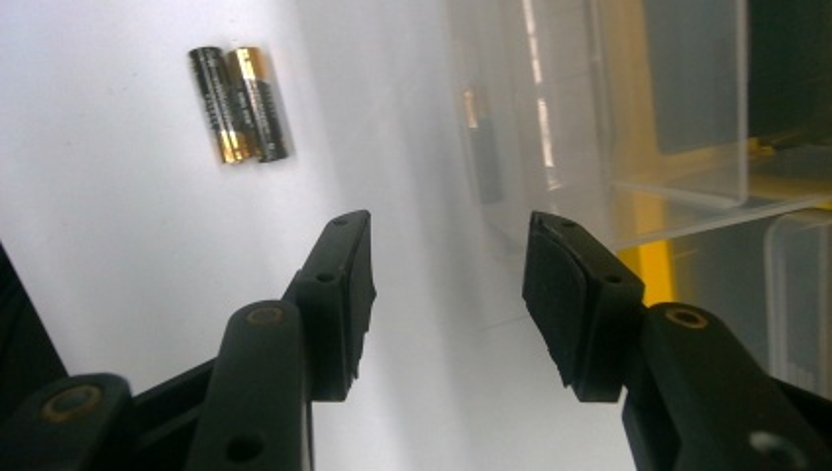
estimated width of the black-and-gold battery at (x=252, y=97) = 0.016 metres
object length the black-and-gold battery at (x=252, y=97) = 0.048 metres
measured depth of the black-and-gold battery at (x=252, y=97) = 0.184 metres
